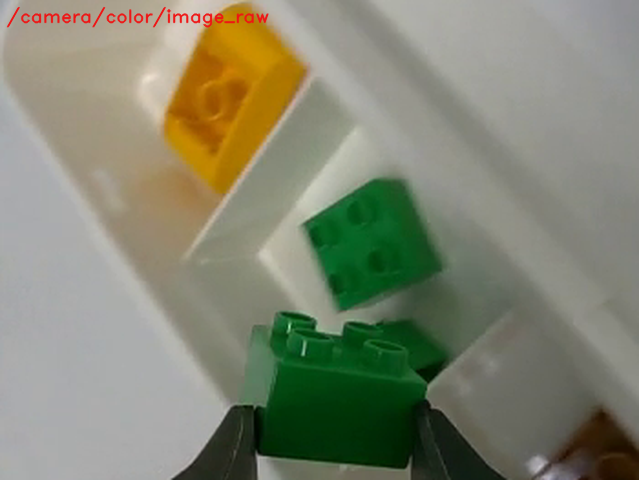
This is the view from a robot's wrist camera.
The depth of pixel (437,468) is 10.8 cm.
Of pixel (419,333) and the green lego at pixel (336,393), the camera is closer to the green lego at pixel (336,393).
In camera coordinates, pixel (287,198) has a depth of 24.9 cm.
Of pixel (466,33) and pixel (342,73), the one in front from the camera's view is pixel (342,73).
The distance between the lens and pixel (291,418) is 13.6 cm.
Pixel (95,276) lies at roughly 33.1 cm from the camera.
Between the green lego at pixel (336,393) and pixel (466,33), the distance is 13.3 cm.
